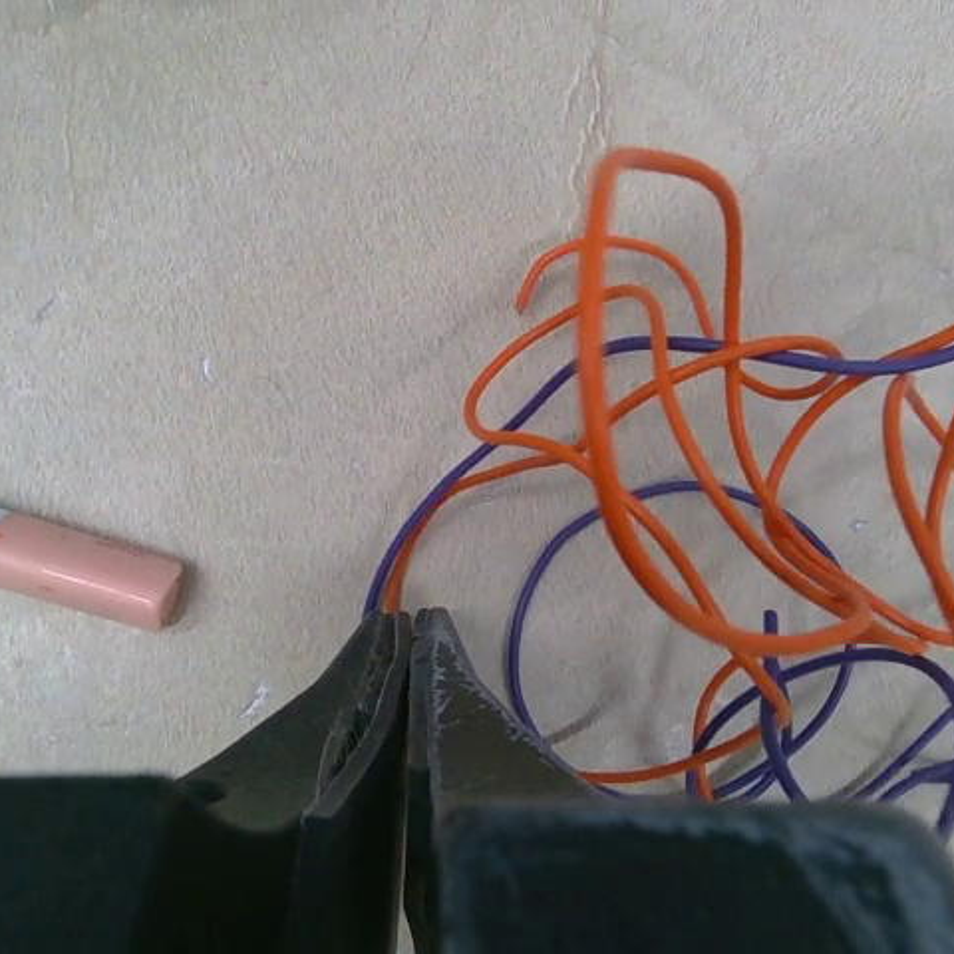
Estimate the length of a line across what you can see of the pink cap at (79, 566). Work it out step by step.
Real size ~ 1.2 cm
Opposite edges: (67, 606), (89, 536)
Apparent size = sqrt((89 - 67)**2 + (606 - 536)**2) = 73 px
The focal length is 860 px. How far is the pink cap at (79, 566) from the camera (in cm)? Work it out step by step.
Depth = focal length * real size / apparent size = 860 * 1.2 / 73 = 14.1 cm
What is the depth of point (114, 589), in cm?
13.8
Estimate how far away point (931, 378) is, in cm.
16.6
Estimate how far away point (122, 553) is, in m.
0.14
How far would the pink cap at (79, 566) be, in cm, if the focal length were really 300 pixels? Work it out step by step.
Depth = focal length * real size / apparent size = 300 * 1.2 / 73 = 4.9 cm
